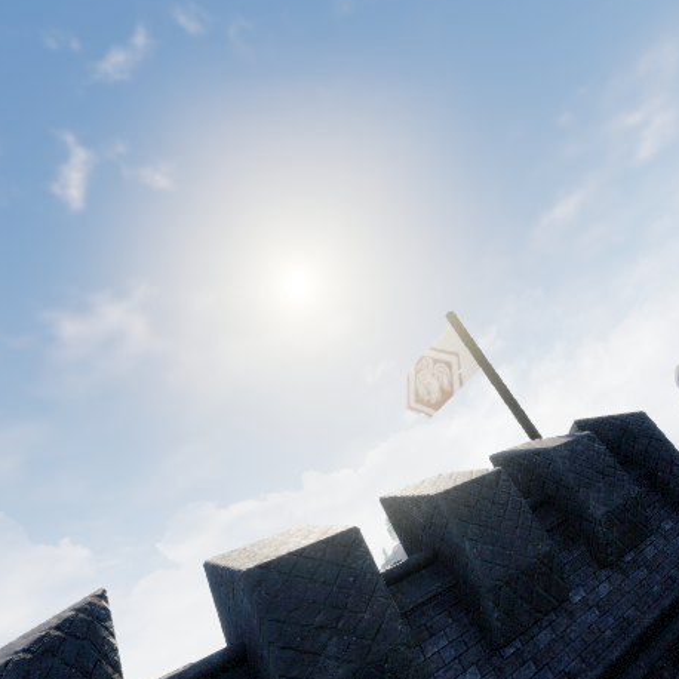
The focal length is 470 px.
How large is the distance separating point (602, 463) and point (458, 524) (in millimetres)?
3377

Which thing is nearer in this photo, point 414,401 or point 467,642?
point 467,642

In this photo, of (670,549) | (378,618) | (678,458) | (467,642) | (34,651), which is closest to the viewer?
(34,651)

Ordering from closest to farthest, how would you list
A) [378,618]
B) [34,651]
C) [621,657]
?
[34,651] → [378,618] → [621,657]

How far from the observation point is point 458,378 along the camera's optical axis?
11507 millimetres

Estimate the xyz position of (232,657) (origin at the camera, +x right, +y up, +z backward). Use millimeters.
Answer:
(-982, -3043, -4369)

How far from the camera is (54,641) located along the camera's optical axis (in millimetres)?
3901

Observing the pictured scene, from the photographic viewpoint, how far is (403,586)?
213 inches

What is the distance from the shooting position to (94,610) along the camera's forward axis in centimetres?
439

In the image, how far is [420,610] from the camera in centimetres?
525

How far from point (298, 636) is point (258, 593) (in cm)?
52

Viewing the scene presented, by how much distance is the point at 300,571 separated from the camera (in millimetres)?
4584

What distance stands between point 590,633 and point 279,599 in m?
4.39

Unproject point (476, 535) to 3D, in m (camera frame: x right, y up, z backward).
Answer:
(1.71, -2.50, -5.57)

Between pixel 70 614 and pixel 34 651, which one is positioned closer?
pixel 34 651

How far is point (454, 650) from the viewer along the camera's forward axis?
200 inches

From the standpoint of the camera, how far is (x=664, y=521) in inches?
306

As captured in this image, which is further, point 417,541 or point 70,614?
point 417,541

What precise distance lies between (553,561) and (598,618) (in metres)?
1.19

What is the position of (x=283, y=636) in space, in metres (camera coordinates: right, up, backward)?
(-0.48, -2.72, -4.15)

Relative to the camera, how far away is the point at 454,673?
491 cm

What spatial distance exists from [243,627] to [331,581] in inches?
35.7

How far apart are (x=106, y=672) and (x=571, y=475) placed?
629cm
